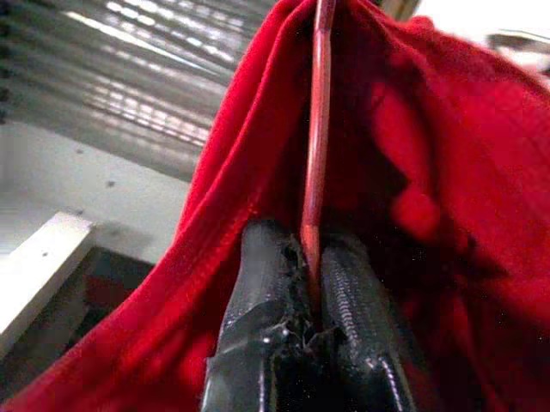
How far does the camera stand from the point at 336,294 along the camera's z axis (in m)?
0.065

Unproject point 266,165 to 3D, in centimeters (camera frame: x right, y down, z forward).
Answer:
(-0.2, -1.1, 9.5)

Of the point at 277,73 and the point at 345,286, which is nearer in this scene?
the point at 345,286

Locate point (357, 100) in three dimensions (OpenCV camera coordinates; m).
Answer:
(0.023, -0.029, 0.099)

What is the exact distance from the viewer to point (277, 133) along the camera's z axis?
9.5cm

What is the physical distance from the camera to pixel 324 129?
0.082m

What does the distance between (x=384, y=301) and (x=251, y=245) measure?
0.029 metres

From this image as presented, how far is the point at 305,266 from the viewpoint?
70 millimetres

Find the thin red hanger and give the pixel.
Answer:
[320,129]

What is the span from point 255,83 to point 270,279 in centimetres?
5.7

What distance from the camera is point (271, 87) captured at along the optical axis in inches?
3.60

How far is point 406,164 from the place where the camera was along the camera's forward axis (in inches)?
3.89

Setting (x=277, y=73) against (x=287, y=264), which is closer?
(x=287, y=264)

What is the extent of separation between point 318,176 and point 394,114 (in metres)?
0.034

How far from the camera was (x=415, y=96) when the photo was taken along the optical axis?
0.094 meters

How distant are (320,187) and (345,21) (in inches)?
1.93

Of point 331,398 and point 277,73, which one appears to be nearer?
point 331,398

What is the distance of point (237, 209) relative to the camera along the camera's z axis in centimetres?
9.5
